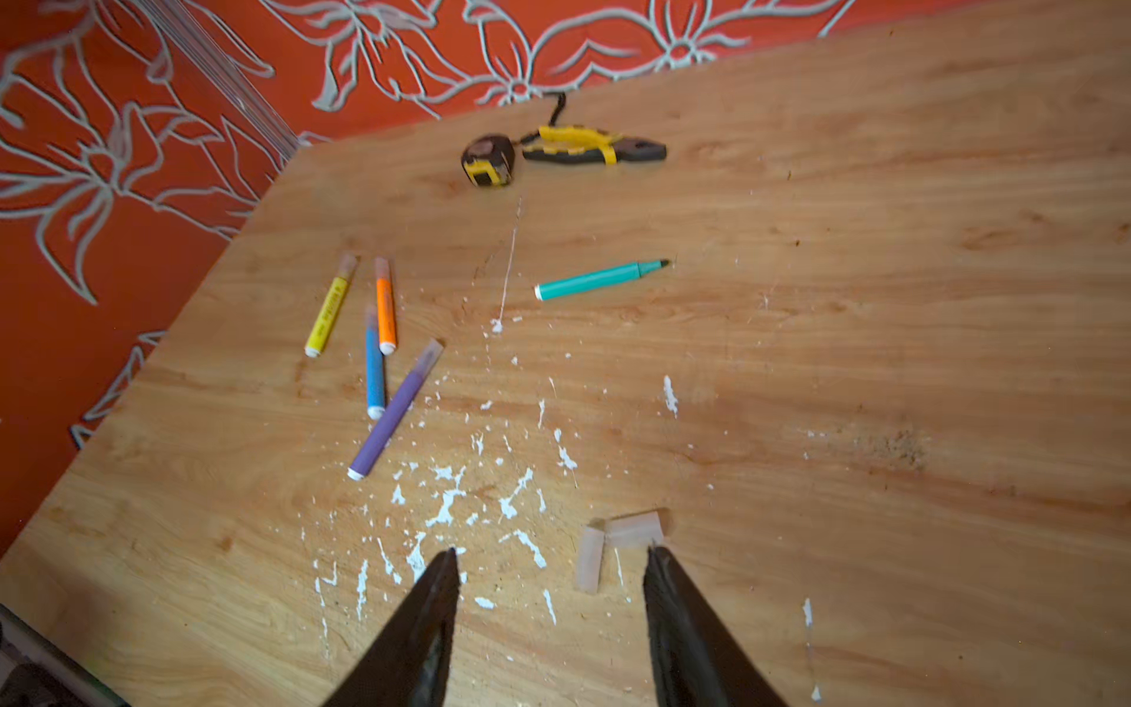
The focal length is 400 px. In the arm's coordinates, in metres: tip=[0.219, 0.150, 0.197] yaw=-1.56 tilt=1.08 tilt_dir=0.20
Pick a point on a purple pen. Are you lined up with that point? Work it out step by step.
Purple pen: pixel (395, 410)
Going straight down, the gripper lands at: (653, 596)
Offset right in the image: about -0.212 m
Offset up in the image: about 0.143 m
Image right, in the arm's axes = (cos(yaw), sin(yaw)) = (cos(-1.56), sin(-1.56)) = (0.011, -1.000)
Image up, in the arm's axes = (-sin(yaw), cos(yaw)) = (1.000, 0.011)
Move = offset right * image right + offset up * image up = -0.212 * (0.011, -1.000) + 0.143 * (1.000, 0.011) = (0.141, 0.214) m
New position = tip + move = (0.219, 0.150) + (0.141, 0.214) = (0.360, 0.364) m
Distance to move = sqrt(0.141^2 + 0.214^2) = 0.256 m
Lined up (within 0.02 m)? 0.256 >= 0.02, so no
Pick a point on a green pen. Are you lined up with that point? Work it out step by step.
Green pen: pixel (599, 280)
Going straight down, the gripper lands at: (653, 596)
Offset right in the image: about -0.012 m
Offset up in the image: about 0.233 m
Image right, in the arm's axes = (cos(yaw), sin(yaw)) = (cos(-1.56), sin(-1.56)) = (0.011, -1.000)
Image up, in the arm's axes = (-sin(yaw), cos(yaw)) = (1.000, 0.011)
Move = offset right * image right + offset up * image up = -0.012 * (0.011, -1.000) + 0.233 * (1.000, 0.011) = (0.233, 0.015) m
New position = tip + move = (0.219, 0.150) + (0.233, 0.015) = (0.452, 0.165) m
Distance to move = sqrt(0.233^2 + 0.015^2) = 0.233 m
Lined up (within 0.02 m)? 0.233 >= 0.02, so no
